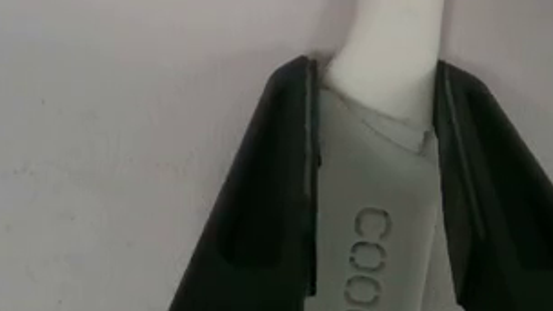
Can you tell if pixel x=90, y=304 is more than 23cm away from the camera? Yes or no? No.
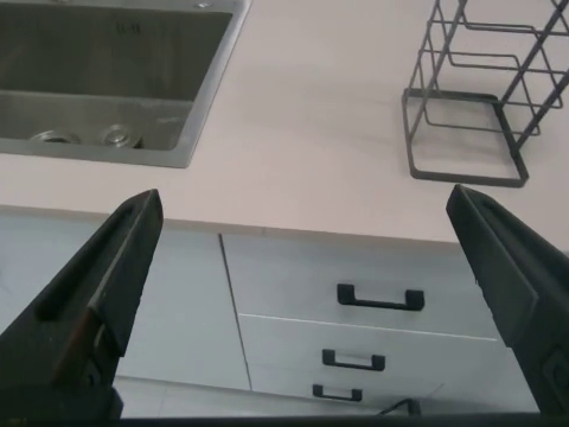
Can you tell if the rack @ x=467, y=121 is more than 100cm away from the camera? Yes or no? No.
